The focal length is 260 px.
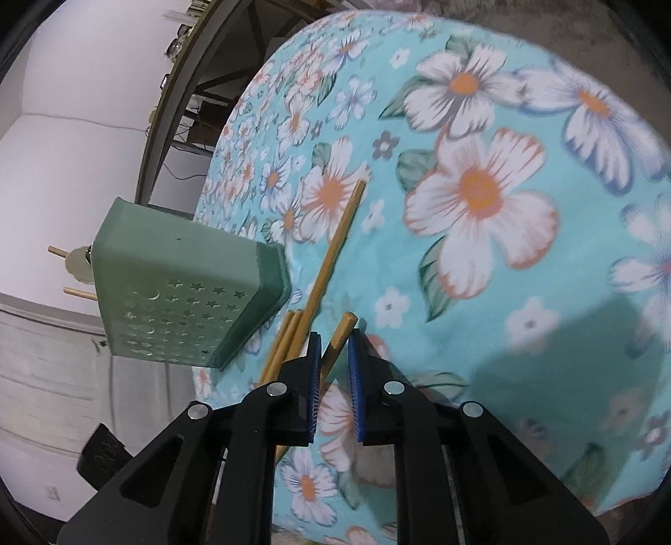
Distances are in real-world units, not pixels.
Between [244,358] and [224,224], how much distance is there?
0.21m

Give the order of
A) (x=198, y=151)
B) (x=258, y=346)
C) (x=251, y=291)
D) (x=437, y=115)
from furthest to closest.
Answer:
(x=198, y=151), (x=258, y=346), (x=251, y=291), (x=437, y=115)

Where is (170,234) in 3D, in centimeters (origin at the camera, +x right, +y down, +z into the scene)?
(-10.9, -2.9, 14.7)

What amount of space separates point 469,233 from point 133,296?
0.20 meters

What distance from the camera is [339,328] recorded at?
0.399 ft

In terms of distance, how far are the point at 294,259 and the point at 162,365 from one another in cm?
170.5

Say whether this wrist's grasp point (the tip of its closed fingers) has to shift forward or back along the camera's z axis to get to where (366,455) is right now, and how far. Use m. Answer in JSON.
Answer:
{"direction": "back", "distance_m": 0.024}

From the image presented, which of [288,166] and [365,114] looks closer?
[365,114]

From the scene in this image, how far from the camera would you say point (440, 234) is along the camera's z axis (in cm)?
9.7

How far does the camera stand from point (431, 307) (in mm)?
96

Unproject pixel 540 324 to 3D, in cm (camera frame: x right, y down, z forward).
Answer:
(6.7, 1.5, 6.2)

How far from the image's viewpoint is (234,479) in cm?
4.4

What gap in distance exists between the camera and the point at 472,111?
85mm

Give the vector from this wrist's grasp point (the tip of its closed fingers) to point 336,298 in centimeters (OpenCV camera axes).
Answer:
(0.1, -2.5, 1.2)

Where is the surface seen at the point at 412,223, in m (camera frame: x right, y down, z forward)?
(0.035, -0.024, 0.109)

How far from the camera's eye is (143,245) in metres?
0.13

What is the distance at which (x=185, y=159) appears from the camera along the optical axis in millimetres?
1516

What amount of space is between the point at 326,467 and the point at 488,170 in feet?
0.57

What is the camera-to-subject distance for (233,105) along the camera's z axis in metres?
1.48

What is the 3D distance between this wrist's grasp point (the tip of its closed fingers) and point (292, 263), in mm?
77

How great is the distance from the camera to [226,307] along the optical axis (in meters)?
0.18

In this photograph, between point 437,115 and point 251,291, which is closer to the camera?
point 437,115

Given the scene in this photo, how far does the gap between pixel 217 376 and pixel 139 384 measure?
1.51 m

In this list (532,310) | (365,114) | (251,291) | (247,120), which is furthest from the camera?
(247,120)

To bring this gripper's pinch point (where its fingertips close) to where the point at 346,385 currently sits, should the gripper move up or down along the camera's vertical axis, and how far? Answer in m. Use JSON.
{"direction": "down", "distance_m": 0.019}

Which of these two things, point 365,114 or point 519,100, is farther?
point 365,114

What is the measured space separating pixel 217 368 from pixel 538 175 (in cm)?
33.1
